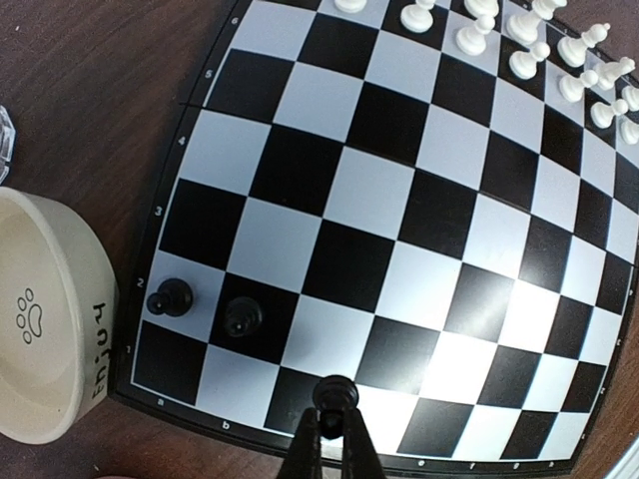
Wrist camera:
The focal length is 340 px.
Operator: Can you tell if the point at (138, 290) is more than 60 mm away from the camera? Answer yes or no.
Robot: yes
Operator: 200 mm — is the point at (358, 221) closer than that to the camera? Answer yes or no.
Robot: yes
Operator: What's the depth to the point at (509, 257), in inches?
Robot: Close to 5.5 in.
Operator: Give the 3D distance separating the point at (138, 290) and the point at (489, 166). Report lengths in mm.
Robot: I'd say 167 mm.
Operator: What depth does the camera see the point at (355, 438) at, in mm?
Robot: The point at (355, 438) sits about 74 mm away.
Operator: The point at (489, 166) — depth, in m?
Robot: Estimated at 0.140 m.
